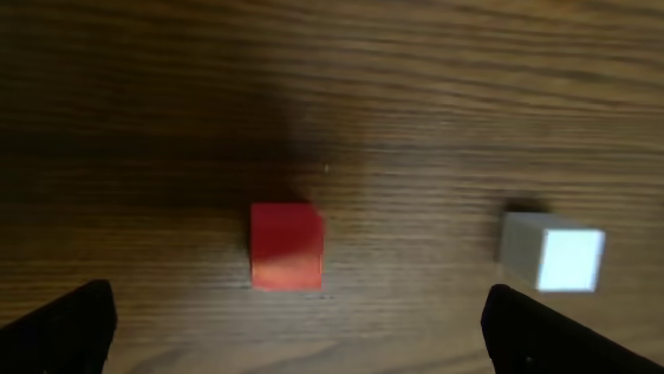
the depth at the small white cube seen at (551, 252) (centimetres)? Round it. Just the number.
15
Is the small red cube seen at (287, 245) on the gripper's line, within 3 centimetres?
Yes
Camera view: the small white cube seen at (551, 252) left or right of the gripper?
right
If the gripper moves 9 centimetres in the direction it points, is it still short of the small red cube seen at (287, 245), or not?
No
